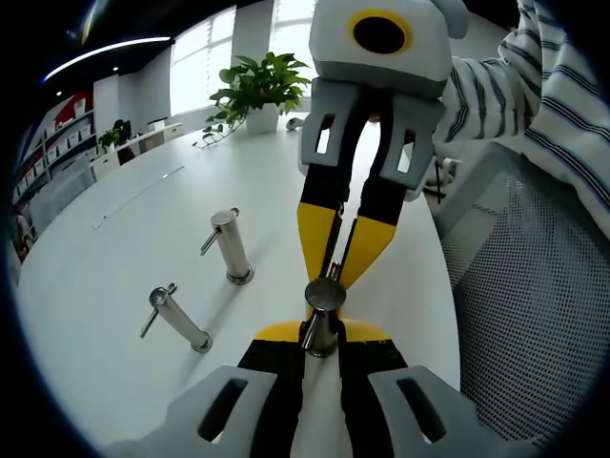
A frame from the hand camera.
Any idea how far point [380, 239] is from the cotter pin at [329, 281]? -> around 1.3 inches
quick check: point [380, 239] or point [251, 330] closer to cam? -> point [380, 239]
Could you tell me how far apart point [251, 330] and point [290, 171] really are? -> around 12.5 inches
Of the two, point [290, 171] and point [271, 102], which one is farther back? -> point [271, 102]
